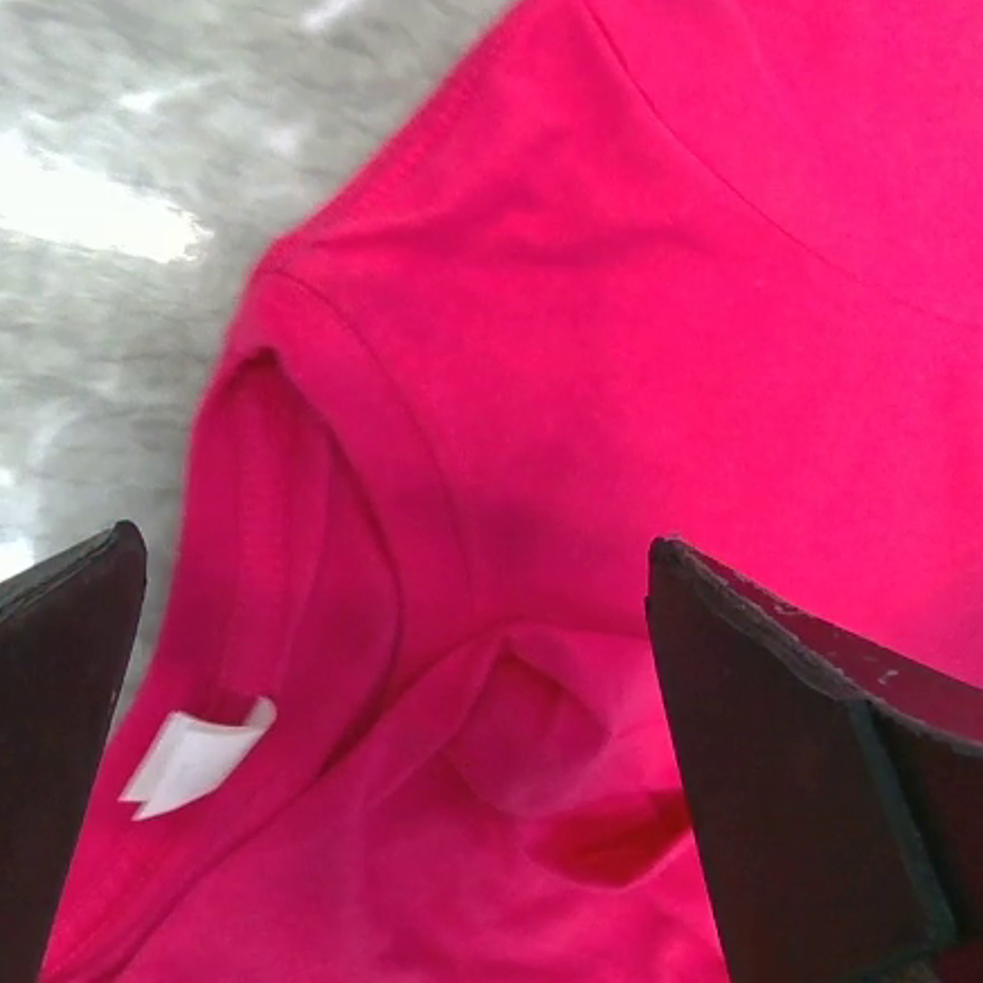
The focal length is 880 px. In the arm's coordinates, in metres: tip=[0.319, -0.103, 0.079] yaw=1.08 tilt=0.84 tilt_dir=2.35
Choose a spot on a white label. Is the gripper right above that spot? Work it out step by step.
White label: at (192, 759)
Spot straight below the gripper: (321, 501)
Gap right in the image ≈ -0.031 m
Gap up in the image ≈ -0.054 m
Image right, in the arm's axes = (cos(yaw), sin(yaw)) = (cos(1.08), sin(1.08)) = (0.471, 0.882)
Image up, in the arm's axes = (-sin(yaw), cos(yaw)) = (-0.882, 0.471)
Move = gap right · image right + gap up · image up = -0.031 · (0.471, 0.882) + (-0.054) · (-0.882, 0.471) = (0.033, -0.053) m
Target = tip + move = (0.319, -0.103) + (0.033, -0.053) = (0.352, -0.156) m
Length of the move = √(0.033² + (-0.053)²) = 0.062 m
Lined up (within 0.02 m)? 0.062 ≥ 0.02, so no
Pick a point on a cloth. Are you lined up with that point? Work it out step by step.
Cloth: at (741, 257)
Spot straight below the gripper: (321, 501)
Gap right in the image ≈ 0.113 m
Gap up in the image ≈ 0.062 m
Image right, in the arm's axes = (cos(yaw), sin(yaw)) = (cos(1.08), sin(1.08)) = (0.471, 0.882)
Image up, in the arm's axes = (-sin(yaw), cos(yaw)) = (-0.882, 0.471)
Move = gap right · image right + gap up · image up = 0.113 · (0.471, 0.882) + 0.062 · (-0.882, 0.471) = (-0.001, 0.129) m
Target = tip + move = (0.319, -0.103) + (-0.001, 0.129) = (0.318, 0.026) m
Length of the move = √((-0.001)² + 0.129²) = 0.129 m
Lined up (within 0.02 m)? 0.129 ≥ 0.02, so no
